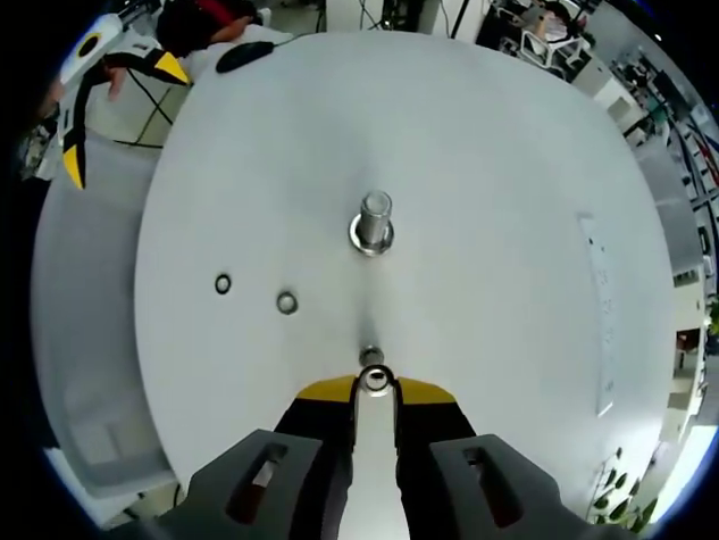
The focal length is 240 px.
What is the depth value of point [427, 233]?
20.9 cm
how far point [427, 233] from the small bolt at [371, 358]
11.8 cm
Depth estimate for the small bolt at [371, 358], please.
18.2 cm
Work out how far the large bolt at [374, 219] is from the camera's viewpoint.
14.7 cm
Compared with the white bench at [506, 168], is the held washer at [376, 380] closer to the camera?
yes
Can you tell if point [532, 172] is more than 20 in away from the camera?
no
